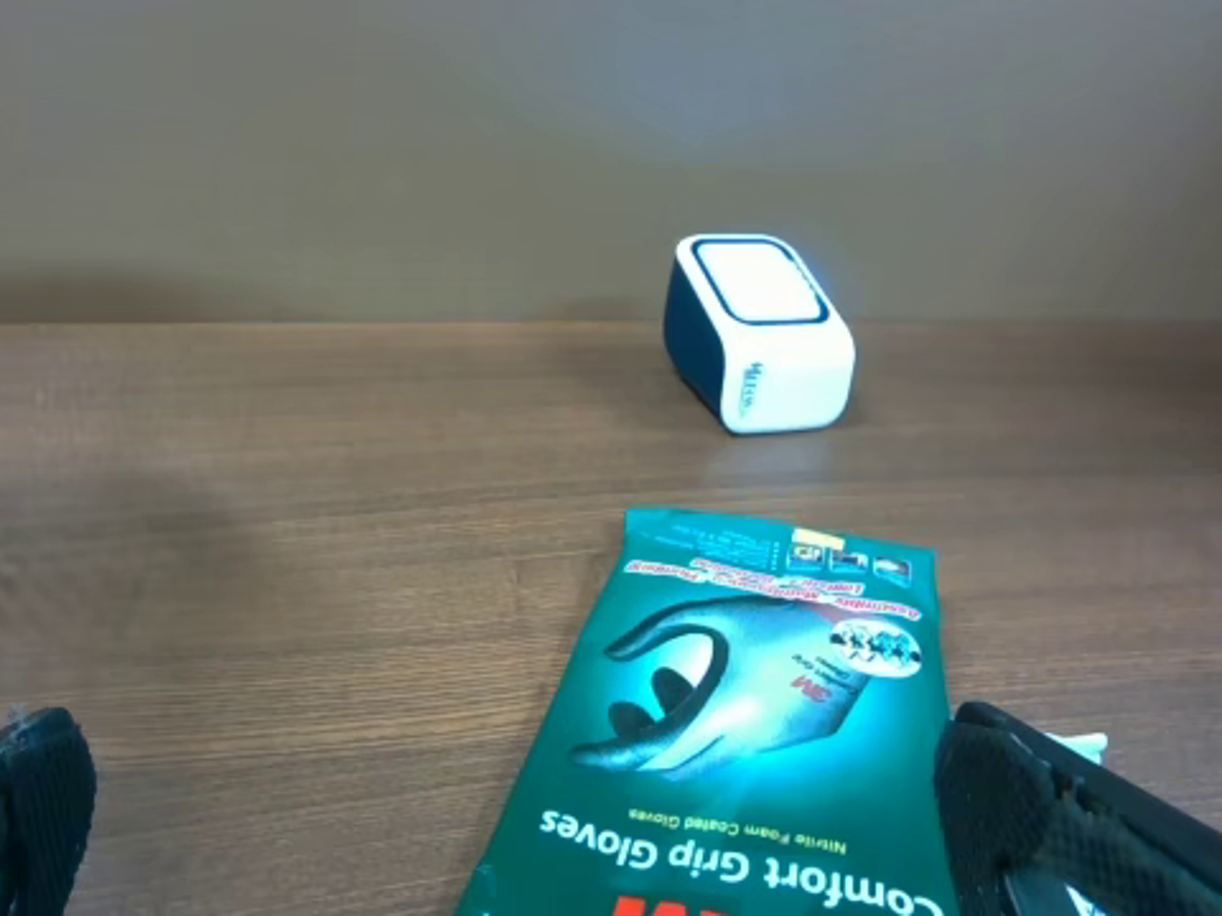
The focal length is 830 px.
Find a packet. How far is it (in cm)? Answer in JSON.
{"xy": [724, 797], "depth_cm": 25.6}
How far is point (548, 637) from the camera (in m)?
0.343
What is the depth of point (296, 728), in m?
0.293
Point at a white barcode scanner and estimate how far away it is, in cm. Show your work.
Pixel: (757, 334)
Opposite edges: (665, 334), (849, 334)
Span in the image = 849 − 665 = 184 px
Physical span ≈ 11.3 cm
Depth = focal length × physical span / span in the image = 830 × 11.3 / 184 = 51.0 cm
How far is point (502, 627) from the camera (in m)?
0.345
